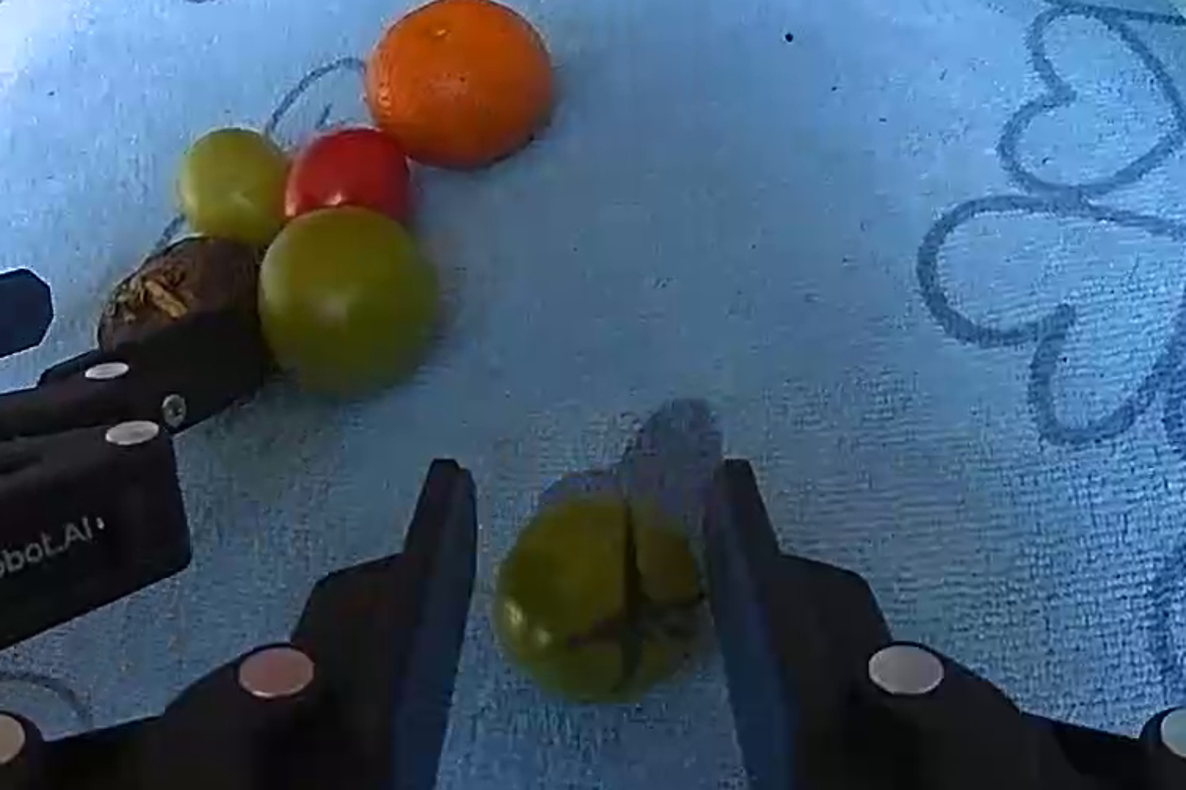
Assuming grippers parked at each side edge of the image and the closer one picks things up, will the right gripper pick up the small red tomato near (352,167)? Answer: no
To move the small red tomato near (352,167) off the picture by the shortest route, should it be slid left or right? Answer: left
